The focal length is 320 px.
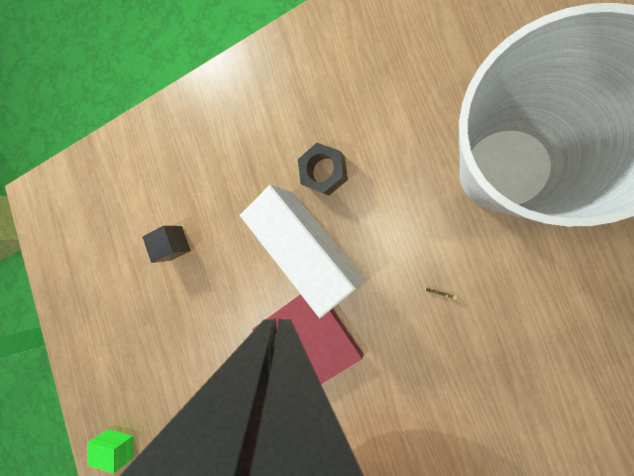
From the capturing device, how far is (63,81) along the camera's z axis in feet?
4.43

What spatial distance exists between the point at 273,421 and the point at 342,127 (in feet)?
0.70

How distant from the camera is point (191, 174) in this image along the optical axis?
11.13 inches

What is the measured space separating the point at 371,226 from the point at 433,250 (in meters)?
0.05

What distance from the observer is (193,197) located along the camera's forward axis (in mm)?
283

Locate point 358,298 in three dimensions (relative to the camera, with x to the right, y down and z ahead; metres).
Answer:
(0.031, 0.046, 0.240)

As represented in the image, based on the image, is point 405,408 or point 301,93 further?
point 301,93

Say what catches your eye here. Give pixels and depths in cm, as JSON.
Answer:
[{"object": "block", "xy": [302, 249], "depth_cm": 20.7}, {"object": "nut", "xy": [312, 162], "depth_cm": 23.9}, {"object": "bolt", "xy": [442, 294], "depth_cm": 21.9}, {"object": "tile", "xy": [321, 338], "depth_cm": 23.9}, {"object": "cube", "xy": [165, 243], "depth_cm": 26.2}, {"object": "cup", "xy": [555, 120], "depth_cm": 17.6}]

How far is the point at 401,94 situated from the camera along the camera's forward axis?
228 mm

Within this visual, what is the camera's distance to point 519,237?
207 millimetres

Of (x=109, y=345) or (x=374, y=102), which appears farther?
(x=109, y=345)

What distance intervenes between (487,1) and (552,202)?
145 millimetres

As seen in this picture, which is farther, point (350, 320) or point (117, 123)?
point (117, 123)

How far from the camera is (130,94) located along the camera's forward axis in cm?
124.3

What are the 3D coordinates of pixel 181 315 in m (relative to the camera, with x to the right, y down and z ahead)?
(-0.122, 0.070, 0.288)

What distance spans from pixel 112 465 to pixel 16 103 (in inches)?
72.24

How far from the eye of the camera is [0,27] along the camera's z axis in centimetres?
146.6

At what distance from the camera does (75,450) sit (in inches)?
13.03
